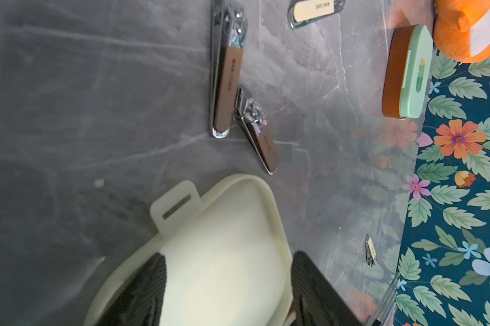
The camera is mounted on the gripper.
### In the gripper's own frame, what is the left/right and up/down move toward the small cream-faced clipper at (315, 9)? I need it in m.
You'd move 0.055 m right and 0.089 m up.

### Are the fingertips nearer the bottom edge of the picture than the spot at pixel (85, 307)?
No.

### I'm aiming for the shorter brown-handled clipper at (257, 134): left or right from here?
Right.

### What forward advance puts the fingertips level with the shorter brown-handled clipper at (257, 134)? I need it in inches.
It's 1.9 in.

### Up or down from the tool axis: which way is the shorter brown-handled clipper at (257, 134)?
Move the gripper up.

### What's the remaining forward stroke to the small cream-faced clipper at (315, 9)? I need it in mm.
Still 107 mm.

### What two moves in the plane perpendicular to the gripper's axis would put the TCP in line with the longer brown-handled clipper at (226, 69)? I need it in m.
Move 0.003 m left and 0.066 m up.

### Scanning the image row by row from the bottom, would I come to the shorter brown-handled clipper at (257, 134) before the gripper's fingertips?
No.

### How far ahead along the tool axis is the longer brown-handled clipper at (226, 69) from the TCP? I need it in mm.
42 mm forward.

